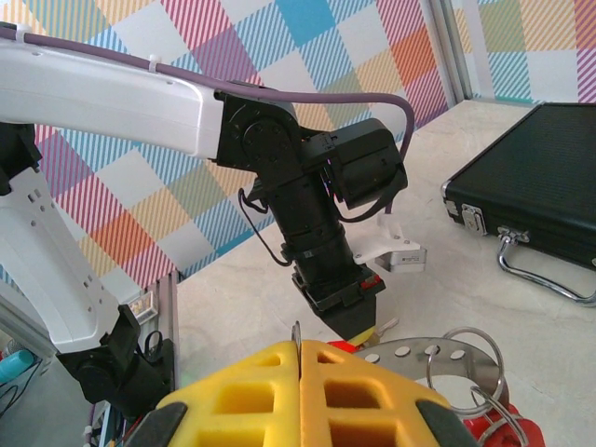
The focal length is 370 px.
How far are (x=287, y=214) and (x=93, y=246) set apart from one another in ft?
1.778

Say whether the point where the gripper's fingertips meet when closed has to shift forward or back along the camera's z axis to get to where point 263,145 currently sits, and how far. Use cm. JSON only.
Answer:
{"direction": "forward", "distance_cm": 19.1}

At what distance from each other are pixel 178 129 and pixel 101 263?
0.552m

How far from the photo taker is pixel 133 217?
705 millimetres

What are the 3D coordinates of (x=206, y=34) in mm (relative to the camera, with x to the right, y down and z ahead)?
(-151, -328, 627)

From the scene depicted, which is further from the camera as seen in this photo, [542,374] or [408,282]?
[408,282]

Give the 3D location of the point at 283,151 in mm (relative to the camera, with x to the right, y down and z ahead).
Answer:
(-8, -58, 288)

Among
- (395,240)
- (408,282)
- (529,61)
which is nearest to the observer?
(395,240)

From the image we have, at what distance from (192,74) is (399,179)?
0.188m

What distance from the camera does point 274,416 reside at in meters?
0.060

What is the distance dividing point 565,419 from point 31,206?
0.480m

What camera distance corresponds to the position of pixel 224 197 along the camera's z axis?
0.747 meters

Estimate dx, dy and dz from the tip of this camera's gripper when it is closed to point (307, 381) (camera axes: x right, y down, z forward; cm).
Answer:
(0.1, -0.5, -2.2)

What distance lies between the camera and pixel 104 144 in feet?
2.103

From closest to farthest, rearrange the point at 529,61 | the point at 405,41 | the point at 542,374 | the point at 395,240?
the point at 542,374 < the point at 395,240 < the point at 529,61 < the point at 405,41

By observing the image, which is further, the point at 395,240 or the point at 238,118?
the point at 395,240

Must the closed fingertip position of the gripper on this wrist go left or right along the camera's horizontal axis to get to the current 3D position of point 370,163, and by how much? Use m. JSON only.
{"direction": "right", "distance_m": 0.063}

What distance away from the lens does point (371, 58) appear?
73.1cm

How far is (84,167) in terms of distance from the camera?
64.5 centimetres

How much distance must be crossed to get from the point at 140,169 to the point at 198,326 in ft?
1.016

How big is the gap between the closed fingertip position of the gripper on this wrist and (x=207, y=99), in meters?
0.226

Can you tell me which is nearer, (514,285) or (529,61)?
(514,285)

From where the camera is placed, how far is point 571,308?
0.333m

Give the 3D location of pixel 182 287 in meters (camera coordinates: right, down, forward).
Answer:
(-0.215, 0.120, 0.704)

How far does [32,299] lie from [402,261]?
0.378 metres

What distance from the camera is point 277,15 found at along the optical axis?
0.650 m

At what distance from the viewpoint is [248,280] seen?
0.616 m
